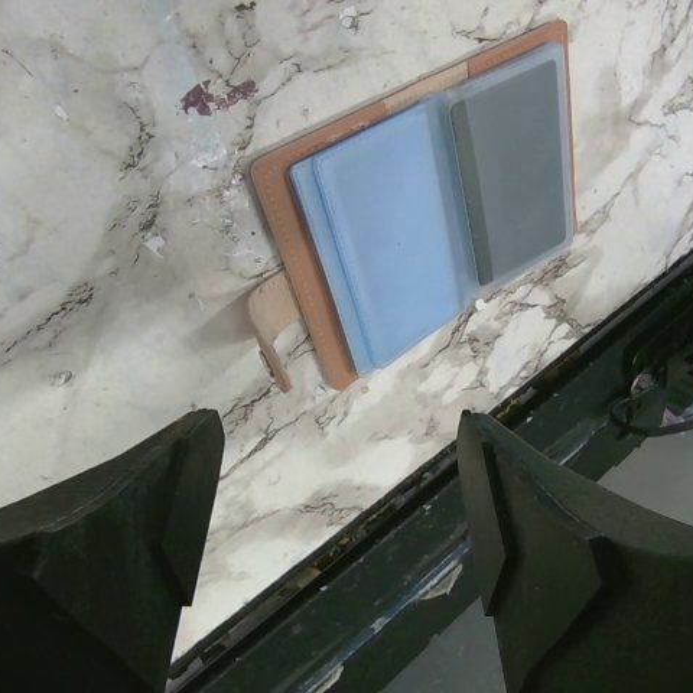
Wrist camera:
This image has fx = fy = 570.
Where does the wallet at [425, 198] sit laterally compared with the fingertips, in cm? 3 cm to the right.
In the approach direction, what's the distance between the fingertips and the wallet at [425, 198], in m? 0.11 m.
